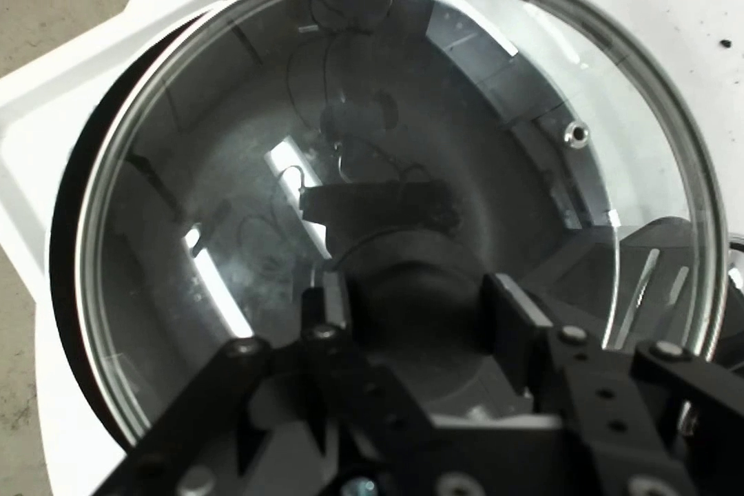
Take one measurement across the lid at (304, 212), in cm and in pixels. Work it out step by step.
Real size: about 24.7 cm
Opposite edges: (77, 228), (713, 185)
Size in the image = sqrt((713 - 77)^2 + (228 - 185)^2) = 637 px
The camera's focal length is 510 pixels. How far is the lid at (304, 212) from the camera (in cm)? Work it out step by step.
Distance = focal length * real size / size in the image = 510 * 24.7 / 637 = 19.8 cm
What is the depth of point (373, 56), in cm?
20.6
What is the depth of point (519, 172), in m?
0.209
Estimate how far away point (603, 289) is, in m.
0.205
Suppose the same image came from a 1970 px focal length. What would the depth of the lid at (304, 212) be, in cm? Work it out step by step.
Distance = focal length * real size / size in the image = 1970 * 24.7 / 637 = 76.4 cm
